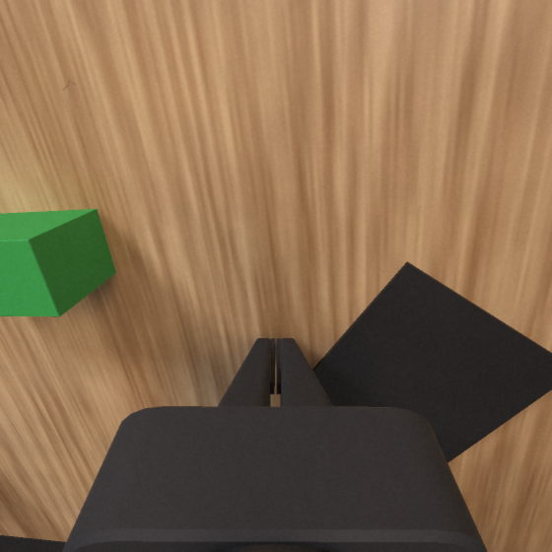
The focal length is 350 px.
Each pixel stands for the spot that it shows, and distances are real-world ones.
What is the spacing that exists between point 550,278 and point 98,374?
0.768 feet

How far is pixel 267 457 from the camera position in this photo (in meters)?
0.09

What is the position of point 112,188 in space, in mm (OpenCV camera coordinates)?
(-72, -38, 155)

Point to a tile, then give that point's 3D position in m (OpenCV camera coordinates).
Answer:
(436,362), at (0.076, 0.041, 0.168)

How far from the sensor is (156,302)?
0.587 feet

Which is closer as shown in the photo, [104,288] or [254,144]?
[254,144]

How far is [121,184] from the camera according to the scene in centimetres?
15.4

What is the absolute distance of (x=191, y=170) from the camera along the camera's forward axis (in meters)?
0.15

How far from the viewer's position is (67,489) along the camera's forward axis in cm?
26.8

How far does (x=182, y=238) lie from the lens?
16.1cm

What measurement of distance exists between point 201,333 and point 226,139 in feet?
0.32

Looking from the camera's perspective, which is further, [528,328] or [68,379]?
[68,379]

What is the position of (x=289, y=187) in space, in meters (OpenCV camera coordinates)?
(0.005, -0.036, 0.144)

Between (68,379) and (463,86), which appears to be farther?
(68,379)

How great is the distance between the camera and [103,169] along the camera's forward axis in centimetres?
15.2

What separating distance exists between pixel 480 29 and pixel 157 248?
0.486 feet

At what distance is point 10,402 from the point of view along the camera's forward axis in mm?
231

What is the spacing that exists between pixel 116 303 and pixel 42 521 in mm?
249
